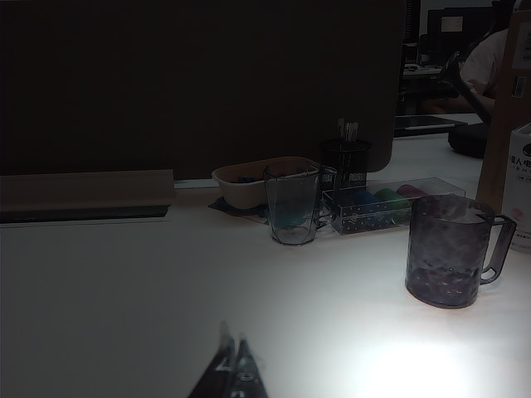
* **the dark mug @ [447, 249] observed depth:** 36.9 centimetres
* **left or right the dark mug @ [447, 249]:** right
